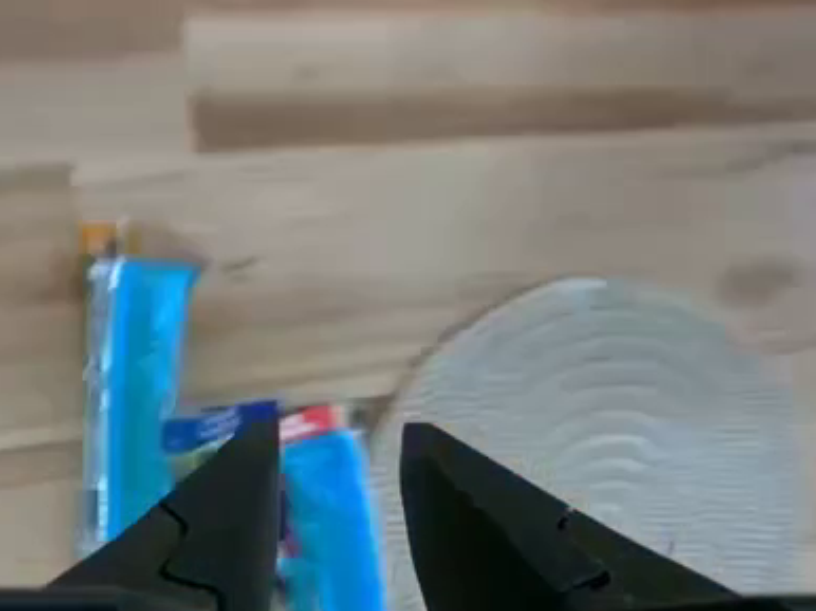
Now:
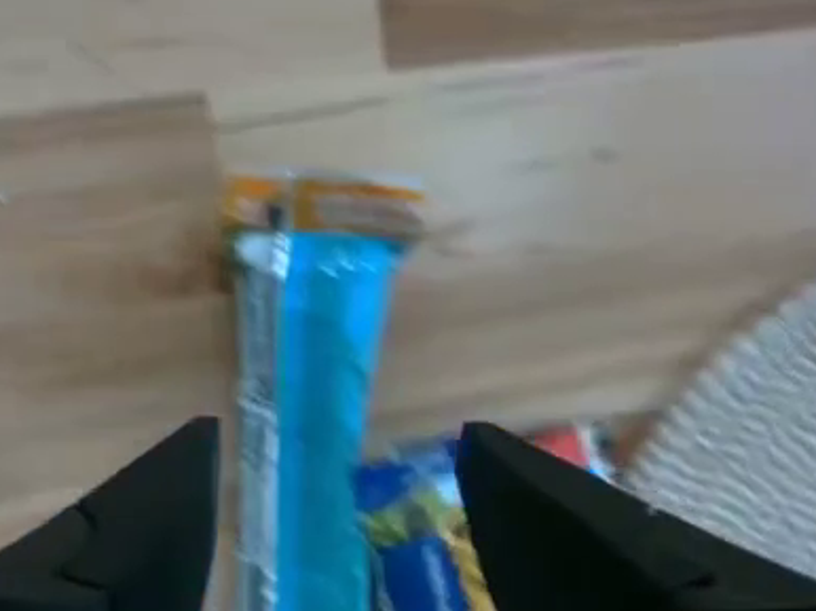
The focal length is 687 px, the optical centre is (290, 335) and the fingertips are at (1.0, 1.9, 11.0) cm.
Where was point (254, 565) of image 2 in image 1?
[92, 489]
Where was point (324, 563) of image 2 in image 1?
[139, 485]
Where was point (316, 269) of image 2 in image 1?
[134, 285]
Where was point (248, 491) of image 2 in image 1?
[88, 437]
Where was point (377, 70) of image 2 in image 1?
[189, 154]
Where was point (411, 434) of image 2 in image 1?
[213, 403]
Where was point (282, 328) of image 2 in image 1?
[111, 324]
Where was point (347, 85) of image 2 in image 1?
[168, 163]
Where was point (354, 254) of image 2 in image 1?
[161, 276]
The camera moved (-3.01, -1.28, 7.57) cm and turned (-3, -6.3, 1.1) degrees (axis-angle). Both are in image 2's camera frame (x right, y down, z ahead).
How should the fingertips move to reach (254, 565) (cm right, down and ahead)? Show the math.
Match in image 1: (92, 489)
Lens distortion: small
With the camera's turn undone = (92, 489) rotated by (3, 6.3, -1.1) degrees = (176, 451)
Disparity in y = 451 - 565 = -114 px
Pixels from centre = 451 - 335 = 116 px
Depth = (focal length · move down - pixels from centre · move ahead) / disparity = (687 · (-1.28) - 116 · 7.57) / (-114) = (-879.36 - 878.12) / (-114) = -1757.48 / (-114) = 15.4 cm
Right of the camera = (x - centre x) · depth / focal length = (254 - 290) · 15.4 / 687 = -0.8 cm
Down from the camera = (y - centre y) · depth / focal length = (565 - 335) · 15.4 / 687 = 5.2 cm
From the fingertips = (right, down, depth) - fingertips = (-0.8, 5.2, 15.4) - (1.0, 1.9, 11.0) = (-1.8, 3.3, 4.4) cm
If I closed now, would that point be between the fingertips? no
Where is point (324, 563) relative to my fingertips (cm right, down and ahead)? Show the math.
Match in image 1: (139, 485)
Lens distortion: small
With the camera's turn undone = (139, 485) rotated by (3, 6.3, -1.1) degrees = (220, 447)
Disparity in y = 447 - 563 = -116 px
Pixels from centre = 447 - 335 = 112 px
Depth = (focal length · move down - pixels from centre · move ahead) / disparity = (687 · (-1.28) - 112 · 7.57) / (-116) = (-879.36 - 847.84) / (-116) = -1727.2 / (-116) = 14.9 cm
Right of the camera = (x - centre x) · depth / focal length = (324 - 290) · 14.9 / 687 = 0.7 cm
Down from the camera = (y - centre y) · depth / focal length = (563 - 335) · 14.9 / 687 = 4.9 cm
From the fingertips = (right, down, depth) - fingertips = (0.7, 4.9, 14.9) - (1.0, 1.9, 11.0) = (-0.3, 3.0, 3.9) cm
If I closed now, would that point be between the fingertips? no
